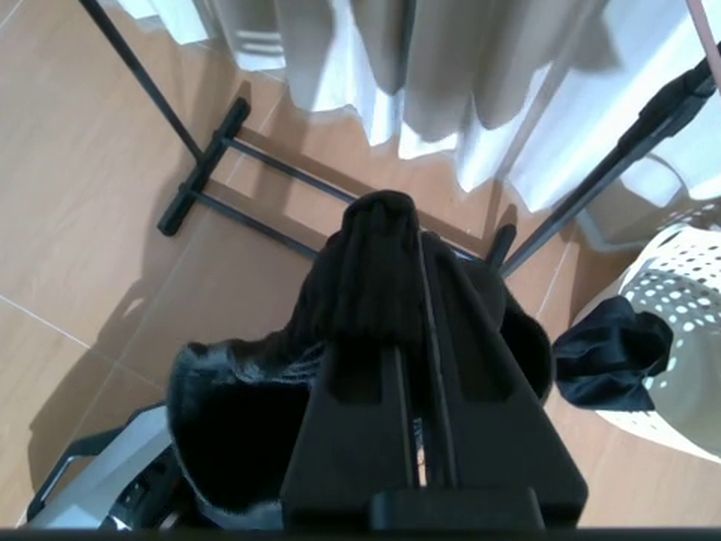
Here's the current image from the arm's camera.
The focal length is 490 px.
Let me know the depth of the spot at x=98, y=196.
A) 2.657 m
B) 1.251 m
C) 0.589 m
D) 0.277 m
B
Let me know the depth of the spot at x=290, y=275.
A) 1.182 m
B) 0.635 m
A
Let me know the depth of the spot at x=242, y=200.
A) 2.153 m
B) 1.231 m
B
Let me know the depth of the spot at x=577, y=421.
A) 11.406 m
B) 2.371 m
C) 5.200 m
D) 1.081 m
D
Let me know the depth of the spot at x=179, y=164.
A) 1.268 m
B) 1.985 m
A
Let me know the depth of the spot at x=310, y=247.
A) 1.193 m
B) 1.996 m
A
